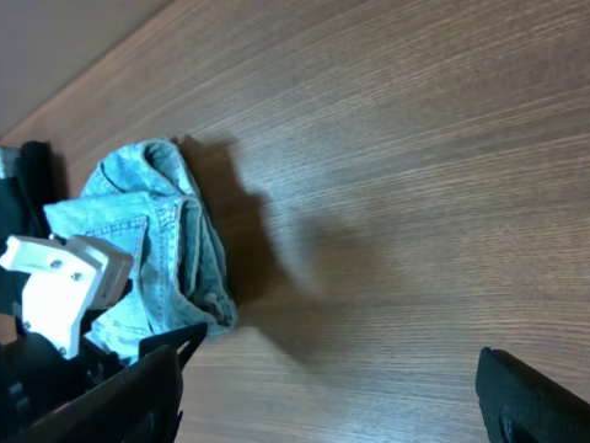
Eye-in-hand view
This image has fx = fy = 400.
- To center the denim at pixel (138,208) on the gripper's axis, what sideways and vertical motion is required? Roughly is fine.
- 0.20m left and 0.08m down
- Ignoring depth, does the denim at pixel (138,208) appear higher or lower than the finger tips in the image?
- higher
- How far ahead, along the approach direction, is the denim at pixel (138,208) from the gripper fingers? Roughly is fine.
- approx. 0.28m
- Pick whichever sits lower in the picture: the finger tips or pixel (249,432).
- pixel (249,432)
